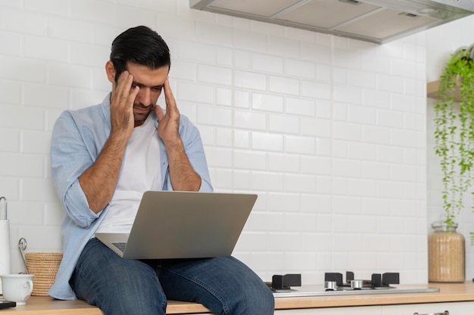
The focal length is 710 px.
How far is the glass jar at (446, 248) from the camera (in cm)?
387.7
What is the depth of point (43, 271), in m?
2.60
